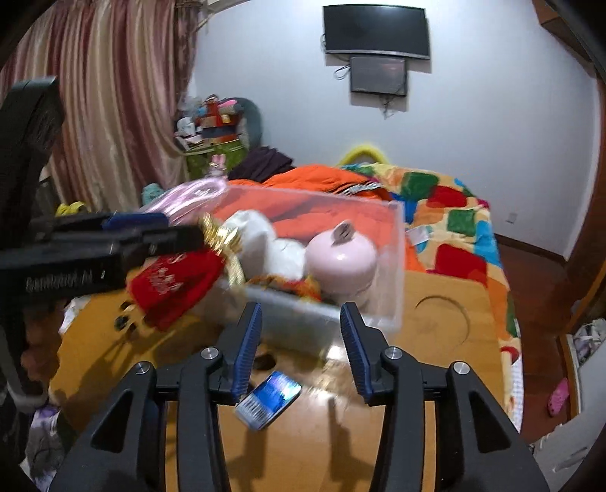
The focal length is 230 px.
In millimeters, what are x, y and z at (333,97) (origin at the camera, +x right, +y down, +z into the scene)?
(260, -1133, 1433)

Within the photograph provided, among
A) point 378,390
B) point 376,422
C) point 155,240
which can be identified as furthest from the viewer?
point 376,422

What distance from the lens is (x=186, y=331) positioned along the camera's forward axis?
0.21 metres

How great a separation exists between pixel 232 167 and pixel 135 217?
65.94 inches

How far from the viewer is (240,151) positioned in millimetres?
1724

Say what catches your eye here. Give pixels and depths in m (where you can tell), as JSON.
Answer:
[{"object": "small blue packet", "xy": [269, 399], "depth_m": 0.149}, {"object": "wooden table", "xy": [435, 302], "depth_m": 0.224}, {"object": "bin", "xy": [394, 265]}, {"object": "pouch", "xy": [174, 287], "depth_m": 0.137}]

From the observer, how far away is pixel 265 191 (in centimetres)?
28.1

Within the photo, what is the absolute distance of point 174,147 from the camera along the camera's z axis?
5.272ft

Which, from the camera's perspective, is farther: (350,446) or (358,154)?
(358,154)

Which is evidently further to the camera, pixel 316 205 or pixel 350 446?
pixel 316 205

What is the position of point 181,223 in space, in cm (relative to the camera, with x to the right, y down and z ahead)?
(-11.0, -2.7, 20.1)

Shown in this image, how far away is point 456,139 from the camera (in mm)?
1231

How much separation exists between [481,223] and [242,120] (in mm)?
1798

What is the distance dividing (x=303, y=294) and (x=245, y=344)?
3.14 inches

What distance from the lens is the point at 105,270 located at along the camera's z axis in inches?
2.61

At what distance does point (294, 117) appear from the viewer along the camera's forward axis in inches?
64.15

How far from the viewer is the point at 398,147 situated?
57.63 inches

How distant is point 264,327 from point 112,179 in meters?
1.88
